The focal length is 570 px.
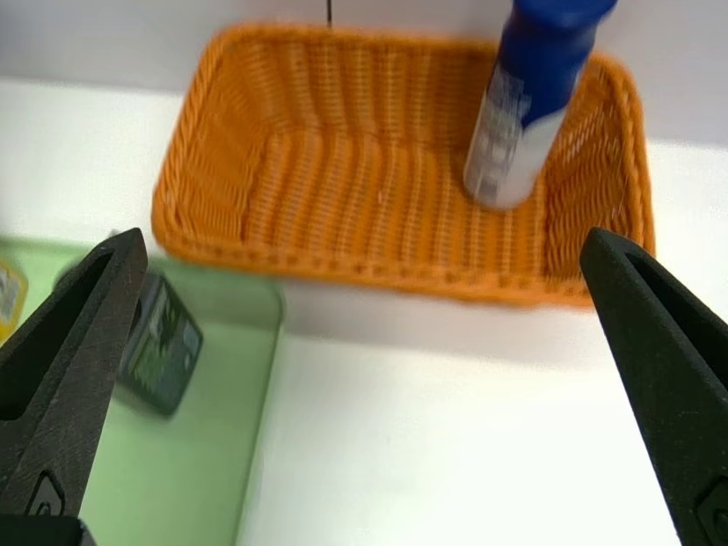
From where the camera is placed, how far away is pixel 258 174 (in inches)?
17.45

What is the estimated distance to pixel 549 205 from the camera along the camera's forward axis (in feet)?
1.427

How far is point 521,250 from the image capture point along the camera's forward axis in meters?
0.428

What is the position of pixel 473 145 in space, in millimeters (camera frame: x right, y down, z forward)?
(71, -84, 385)

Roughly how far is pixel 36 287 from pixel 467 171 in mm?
328

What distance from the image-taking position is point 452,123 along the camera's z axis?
44.9 cm

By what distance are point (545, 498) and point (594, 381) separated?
0.086 meters

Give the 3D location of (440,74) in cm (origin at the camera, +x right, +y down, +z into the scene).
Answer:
(5.5, -14.6, 42.5)

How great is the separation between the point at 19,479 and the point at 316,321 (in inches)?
13.46

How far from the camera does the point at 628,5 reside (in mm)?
377

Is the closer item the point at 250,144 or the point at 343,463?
the point at 343,463

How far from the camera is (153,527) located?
0.337m

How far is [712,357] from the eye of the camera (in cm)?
9.1

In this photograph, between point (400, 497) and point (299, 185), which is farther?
point (299, 185)

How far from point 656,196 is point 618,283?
40.4cm

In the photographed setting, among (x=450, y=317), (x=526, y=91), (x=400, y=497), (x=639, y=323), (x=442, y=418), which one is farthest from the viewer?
(x=450, y=317)

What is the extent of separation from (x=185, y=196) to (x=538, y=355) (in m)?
0.258

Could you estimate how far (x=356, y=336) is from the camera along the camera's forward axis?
40.1cm

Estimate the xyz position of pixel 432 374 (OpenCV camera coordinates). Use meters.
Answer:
(0.045, 0.069, 0.391)

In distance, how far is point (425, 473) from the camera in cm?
36.1

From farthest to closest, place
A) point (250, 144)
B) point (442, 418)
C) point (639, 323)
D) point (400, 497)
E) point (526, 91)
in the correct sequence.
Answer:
1. point (250, 144)
2. point (442, 418)
3. point (400, 497)
4. point (526, 91)
5. point (639, 323)

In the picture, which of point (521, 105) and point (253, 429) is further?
point (253, 429)

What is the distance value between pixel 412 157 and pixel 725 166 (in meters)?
0.251
